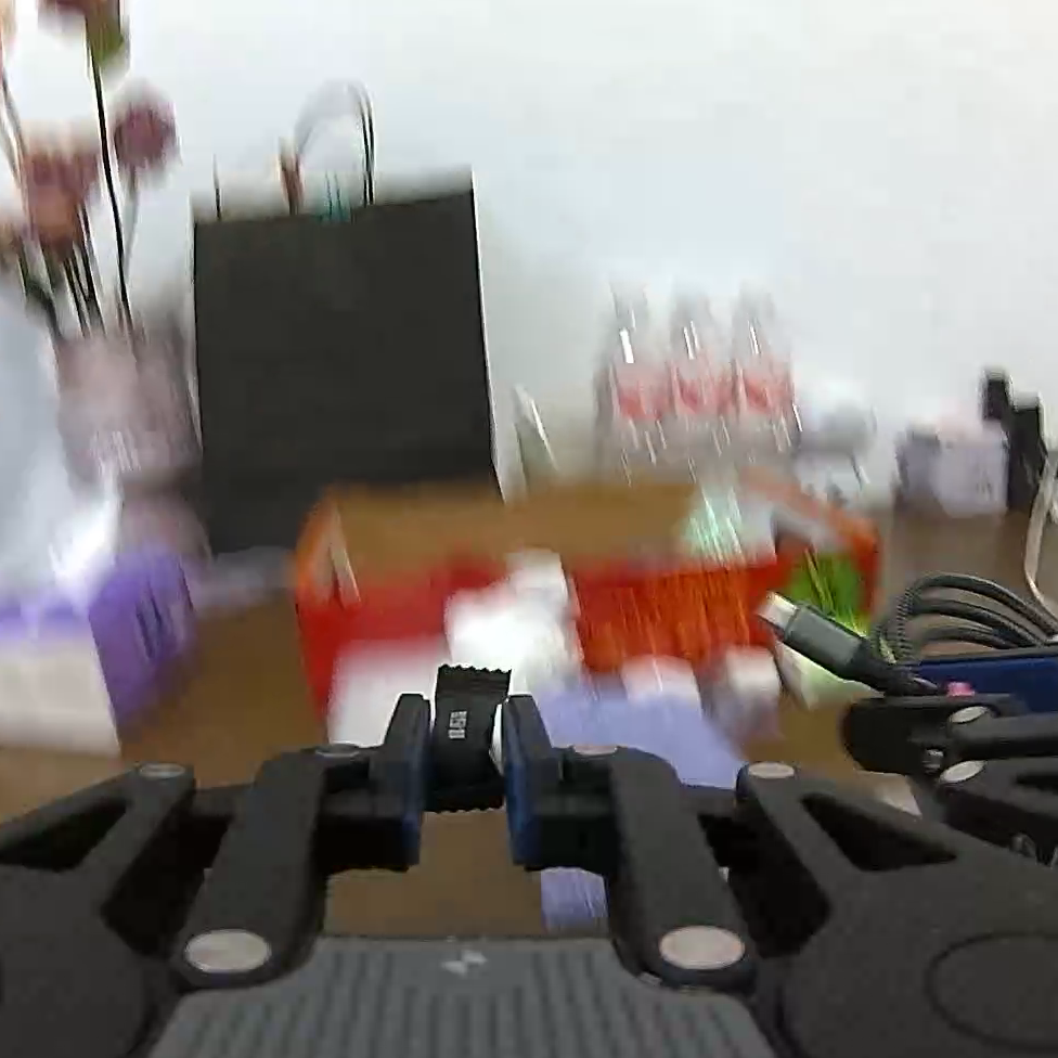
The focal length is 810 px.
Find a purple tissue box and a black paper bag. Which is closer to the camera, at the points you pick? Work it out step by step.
Purple tissue box: pixel (52, 668), depth ≈ 38.0 cm
Black paper bag: pixel (342, 364), depth ≈ 66.0 cm
Depths: 38.0 < 66.0
Answer: purple tissue box
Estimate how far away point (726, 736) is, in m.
0.35
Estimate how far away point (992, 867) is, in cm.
6.1
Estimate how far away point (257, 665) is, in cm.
49.3
